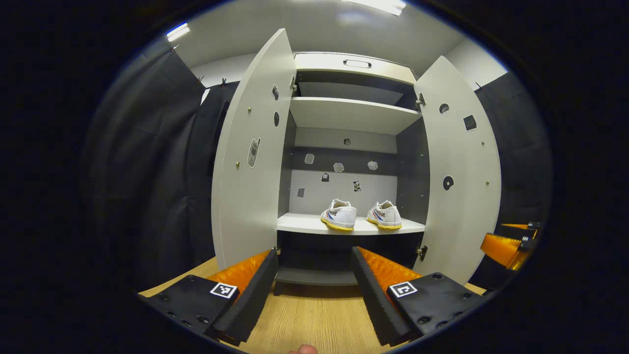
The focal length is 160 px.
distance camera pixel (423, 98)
37.0 cm
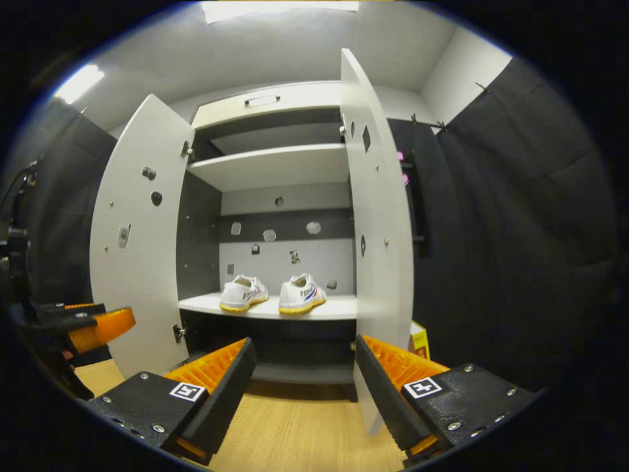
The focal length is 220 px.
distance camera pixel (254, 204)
74.8 cm
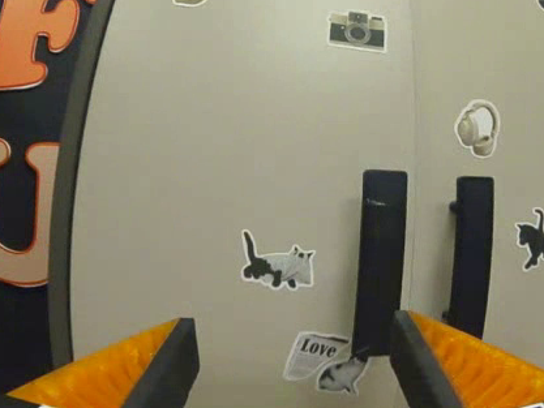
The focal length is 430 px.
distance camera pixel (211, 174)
29.5 cm
